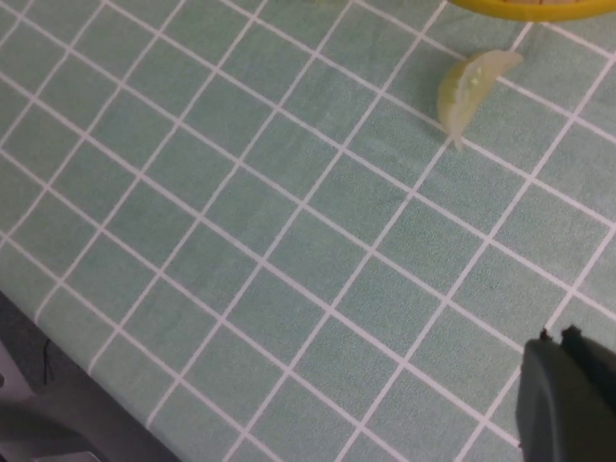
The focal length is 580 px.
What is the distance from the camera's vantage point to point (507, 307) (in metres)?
0.297

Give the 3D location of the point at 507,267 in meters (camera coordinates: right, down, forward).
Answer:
(0.104, 0.019, 0.301)

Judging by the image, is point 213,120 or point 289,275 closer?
point 289,275

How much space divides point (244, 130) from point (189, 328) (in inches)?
4.78

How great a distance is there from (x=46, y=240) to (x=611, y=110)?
336 millimetres

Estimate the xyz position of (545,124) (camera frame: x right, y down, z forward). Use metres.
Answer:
(0.128, -0.058, 0.312)

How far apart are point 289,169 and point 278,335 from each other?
9.6 centimetres

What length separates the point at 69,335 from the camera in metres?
0.350

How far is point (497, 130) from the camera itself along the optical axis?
317 millimetres

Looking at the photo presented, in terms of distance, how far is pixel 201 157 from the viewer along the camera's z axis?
0.356m

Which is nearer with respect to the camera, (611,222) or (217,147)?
(611,222)

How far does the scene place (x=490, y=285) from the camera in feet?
0.987

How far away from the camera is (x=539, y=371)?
96 mm

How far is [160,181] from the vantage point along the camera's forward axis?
35.9 cm

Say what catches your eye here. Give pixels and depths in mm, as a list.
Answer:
- yellow-green dumpling [471,87]: 303 mm

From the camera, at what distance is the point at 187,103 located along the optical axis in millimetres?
366

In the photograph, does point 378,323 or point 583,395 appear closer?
point 583,395

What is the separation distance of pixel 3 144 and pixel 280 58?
0.192m
